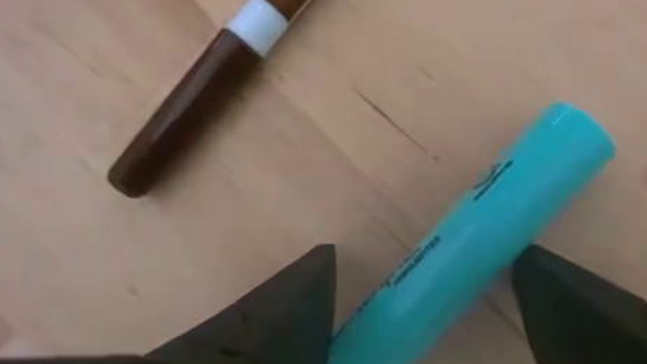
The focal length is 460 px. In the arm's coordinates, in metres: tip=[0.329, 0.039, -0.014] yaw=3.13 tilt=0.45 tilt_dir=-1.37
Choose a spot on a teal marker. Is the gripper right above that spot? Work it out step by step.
Teal marker: at (463, 268)
Where the gripper would land: (432, 264)
Gap right in the image ≈ 0.006 m
Gap up in the image ≈ 0.000 m
Image right, in the arm's axes = (cos(yaw), sin(yaw)) = (cos(3.13), sin(3.13)) = (-1.000, 0.012)
Image up, in the arm's axes = (-sin(yaw), cos(yaw)) = (-0.012, -1.000)
Move = gap right * image right + gap up * image up = 0.006 * (-1.000, 0.012) + 0.000 * (-0.012, -1.000) = (-0.006, 0.000) m
New position = tip + move = (0.329, 0.039) + (-0.006, 0.000) = (0.323, 0.039) m
Distance to move = sqrt((-0.006)^2 + 0.000^2) = 0.006 m
Lined up (within 0.02 m)? 0.006 < 0.02, so yes
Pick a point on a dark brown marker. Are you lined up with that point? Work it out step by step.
Dark brown marker: at (236, 50)
Where the gripper would land: (432, 264)
Gap right in the image ≈ -0.047 m
Gap up in the image ≈ 0.050 m
Image right, in the arm's axes = (cos(yaw), sin(yaw)) = (cos(3.13), sin(3.13)) = (-1.000, 0.012)
Image up, in the arm's axes = (-sin(yaw), cos(yaw)) = (-0.012, -1.000)
Move = gap right * image right + gap up * image up = -0.047 * (-1.000, 0.012) + 0.050 * (-0.012, -1.000) = (0.046, -0.051) m
New position = tip + move = (0.329, 0.039) + (0.046, -0.051) = (0.375, -0.012) m
Distance to move = sqrt(0.046^2 + (-0.051)^2) = 0.069 m
Lined up (within 0.02 m)? 0.069 >= 0.02, so no
